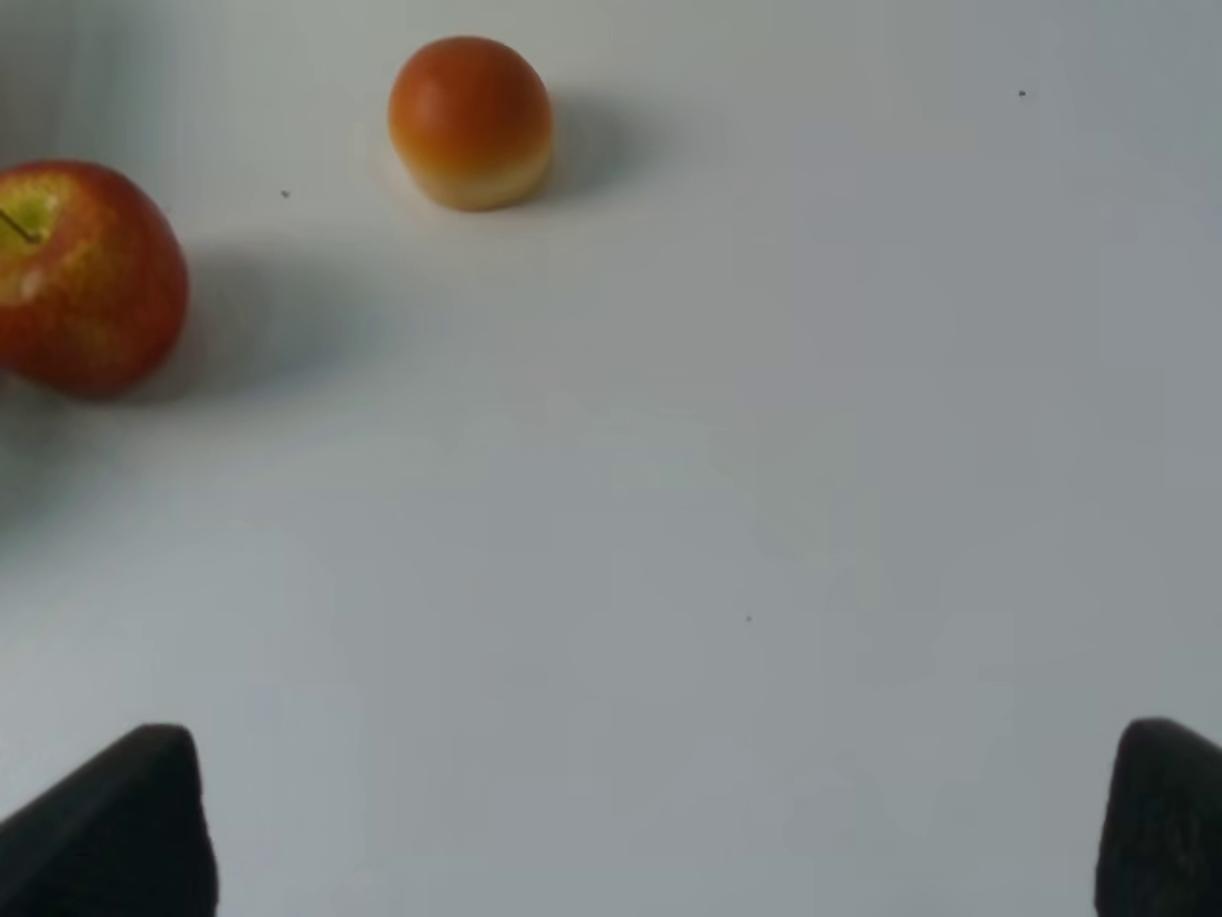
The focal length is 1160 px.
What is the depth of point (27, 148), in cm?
50.4
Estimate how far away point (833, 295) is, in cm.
46.2
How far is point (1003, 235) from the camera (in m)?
0.476
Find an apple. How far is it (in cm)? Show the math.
Pixel: (83, 277)
Edge pixels: (94, 165), (94, 396)
Span in pixels = 396 − 165 = 231 px
Actual span ≈ 8.2 cm
Depth = focal length × actual span ÷ span in pixels = 1160 × 8.2 ÷ 231 = 41.2 cm
